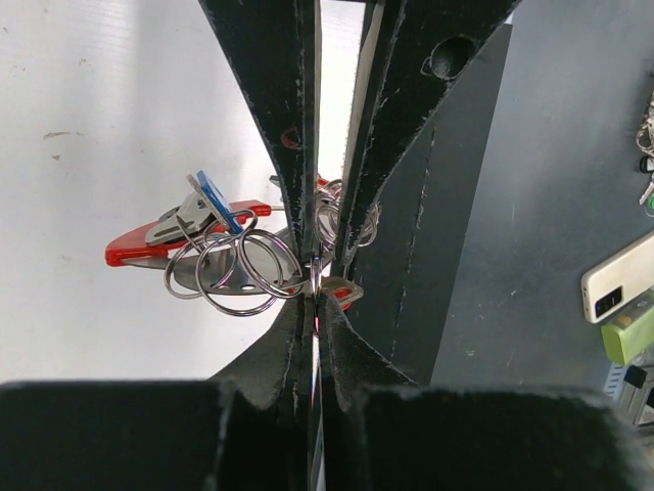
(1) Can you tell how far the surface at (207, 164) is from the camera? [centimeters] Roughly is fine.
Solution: 36
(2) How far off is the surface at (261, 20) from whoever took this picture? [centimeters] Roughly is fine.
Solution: 8
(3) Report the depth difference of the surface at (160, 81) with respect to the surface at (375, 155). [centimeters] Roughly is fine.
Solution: 23
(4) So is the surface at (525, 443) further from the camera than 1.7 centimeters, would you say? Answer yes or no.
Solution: yes
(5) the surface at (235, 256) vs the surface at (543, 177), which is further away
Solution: surface at (543, 177)
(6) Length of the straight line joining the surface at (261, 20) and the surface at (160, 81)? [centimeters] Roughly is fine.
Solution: 29
